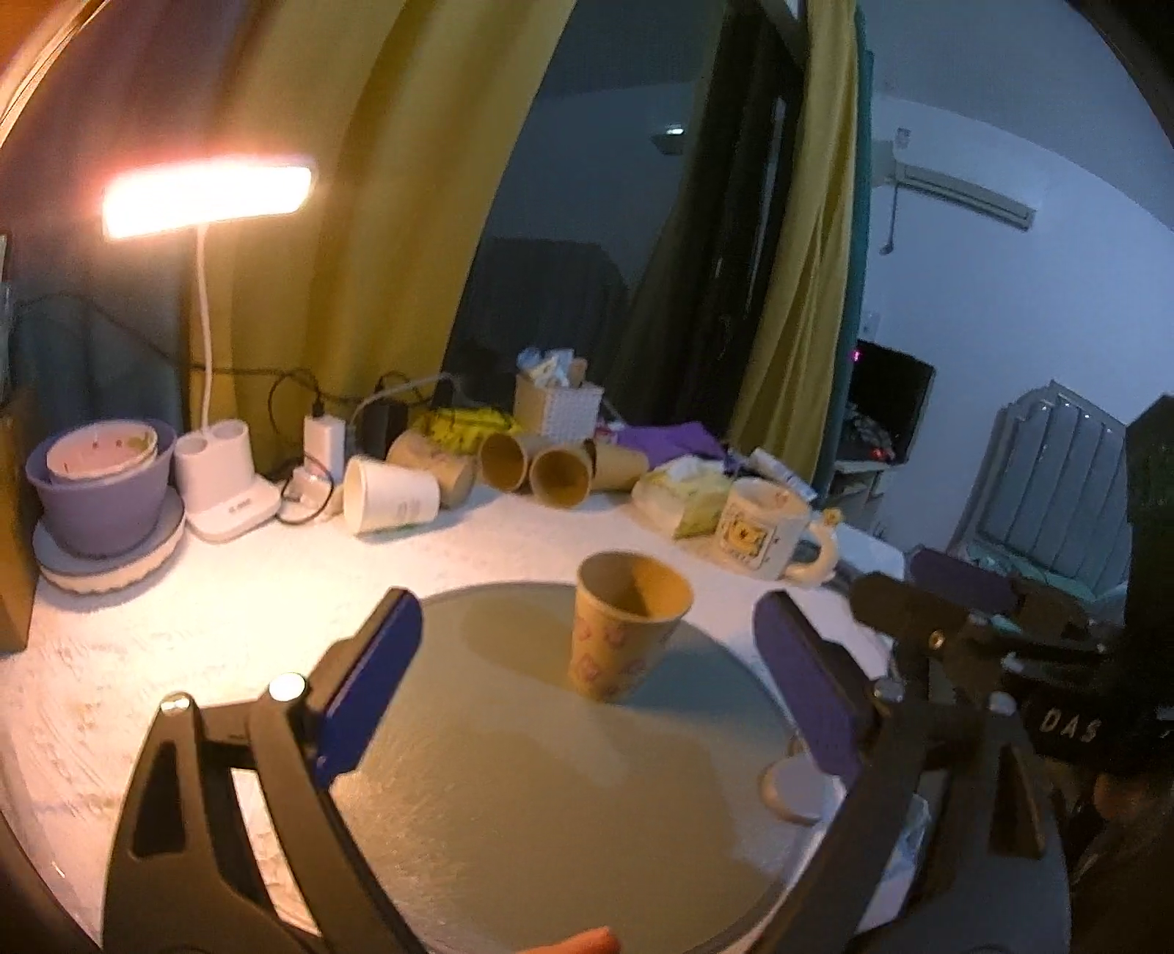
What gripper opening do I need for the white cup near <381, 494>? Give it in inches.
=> Approx. 2.4 inches.
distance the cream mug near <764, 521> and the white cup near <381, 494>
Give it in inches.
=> Approx. 15.4 inches.
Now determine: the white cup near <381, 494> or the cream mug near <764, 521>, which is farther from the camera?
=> The cream mug.
